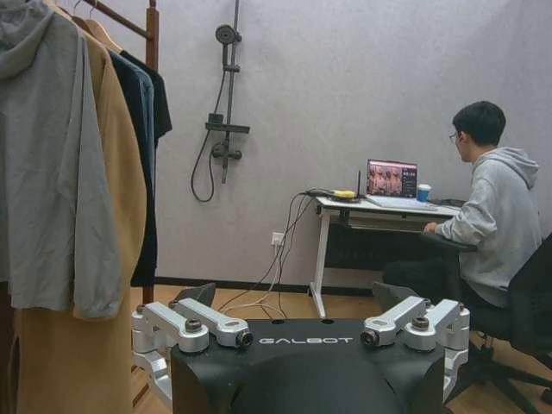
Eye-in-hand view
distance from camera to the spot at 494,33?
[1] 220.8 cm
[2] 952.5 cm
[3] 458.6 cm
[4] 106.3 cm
1
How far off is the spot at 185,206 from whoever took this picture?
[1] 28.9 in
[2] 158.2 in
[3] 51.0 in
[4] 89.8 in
4
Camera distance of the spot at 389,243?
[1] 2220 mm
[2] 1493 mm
1
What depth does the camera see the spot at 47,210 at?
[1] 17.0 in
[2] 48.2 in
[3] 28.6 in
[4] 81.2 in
3
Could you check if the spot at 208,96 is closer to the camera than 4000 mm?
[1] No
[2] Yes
2
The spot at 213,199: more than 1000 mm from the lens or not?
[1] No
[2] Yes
2
